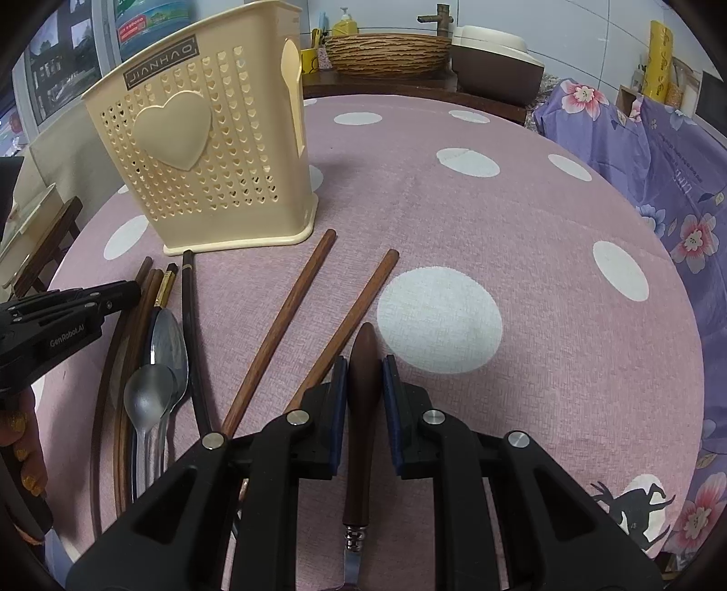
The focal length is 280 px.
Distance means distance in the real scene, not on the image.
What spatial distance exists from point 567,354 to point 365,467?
12.5cm

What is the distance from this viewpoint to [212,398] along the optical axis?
12.2cm

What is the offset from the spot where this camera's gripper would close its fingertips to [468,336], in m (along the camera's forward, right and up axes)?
(0.010, 0.054, 0.014)

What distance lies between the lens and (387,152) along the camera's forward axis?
0.893 ft

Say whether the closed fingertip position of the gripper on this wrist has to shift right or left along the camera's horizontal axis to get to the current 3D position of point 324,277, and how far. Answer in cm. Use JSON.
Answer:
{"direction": "left", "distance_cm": 2.5}

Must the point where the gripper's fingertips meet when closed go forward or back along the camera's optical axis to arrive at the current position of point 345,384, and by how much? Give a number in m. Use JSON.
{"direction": "back", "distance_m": 0.025}

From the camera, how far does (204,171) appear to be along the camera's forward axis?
0.136 meters

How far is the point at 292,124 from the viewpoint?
0.131 m

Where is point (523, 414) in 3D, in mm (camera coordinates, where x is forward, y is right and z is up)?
(111, 77, -59)

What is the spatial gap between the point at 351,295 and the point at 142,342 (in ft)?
0.466

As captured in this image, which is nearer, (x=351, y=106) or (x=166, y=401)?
(x=166, y=401)

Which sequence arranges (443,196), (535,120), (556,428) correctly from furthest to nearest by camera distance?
(535,120) → (443,196) → (556,428)

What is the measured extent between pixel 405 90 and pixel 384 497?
29.04 inches

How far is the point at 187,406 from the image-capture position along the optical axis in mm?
118

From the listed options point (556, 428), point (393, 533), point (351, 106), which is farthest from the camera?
point (351, 106)

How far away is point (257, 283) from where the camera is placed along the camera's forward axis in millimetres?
166

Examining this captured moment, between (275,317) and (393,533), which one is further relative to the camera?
(275,317)

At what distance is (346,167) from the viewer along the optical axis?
25.2 centimetres

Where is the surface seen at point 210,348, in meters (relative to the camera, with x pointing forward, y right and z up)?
(0.139, -0.087, -0.031)

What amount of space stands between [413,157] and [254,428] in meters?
0.275

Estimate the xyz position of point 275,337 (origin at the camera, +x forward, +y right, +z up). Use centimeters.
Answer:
(14.0, -4.7, -2.3)

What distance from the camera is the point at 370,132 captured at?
0.311 m

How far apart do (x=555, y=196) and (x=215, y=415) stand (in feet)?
1.091

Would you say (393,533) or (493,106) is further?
(493,106)

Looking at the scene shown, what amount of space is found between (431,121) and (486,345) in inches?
13.75

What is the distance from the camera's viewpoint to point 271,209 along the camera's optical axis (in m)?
0.166

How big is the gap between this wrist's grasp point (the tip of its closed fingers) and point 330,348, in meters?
0.021
